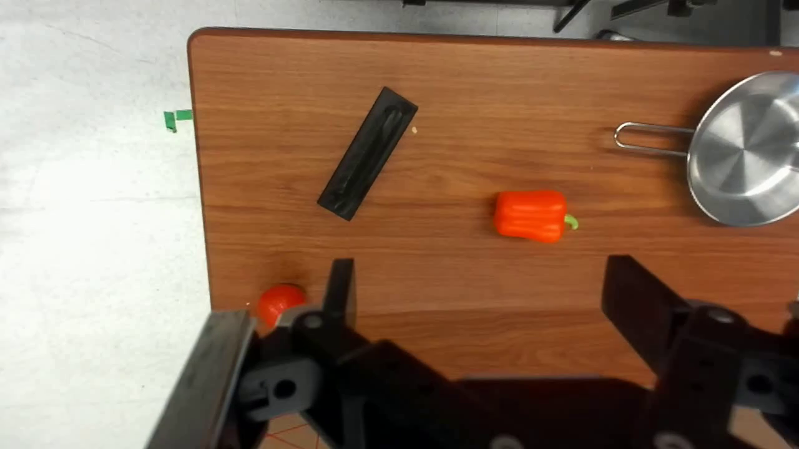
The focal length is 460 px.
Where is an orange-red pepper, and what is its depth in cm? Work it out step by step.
Pixel: (531, 215)
Edge pixels: (493, 217), (568, 217)
Apparent size = 568 − 493 = 75 px
Actual size ≈ 6.3 cm
Distance from the camera = focal length × actual size / apparent size = 460 × 6.3 / 75 = 38.6 cm
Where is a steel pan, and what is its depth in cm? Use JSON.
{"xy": [742, 149], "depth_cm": 41.4}
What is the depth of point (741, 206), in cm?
42.4
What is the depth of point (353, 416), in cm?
9.6
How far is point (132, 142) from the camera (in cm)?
109.9
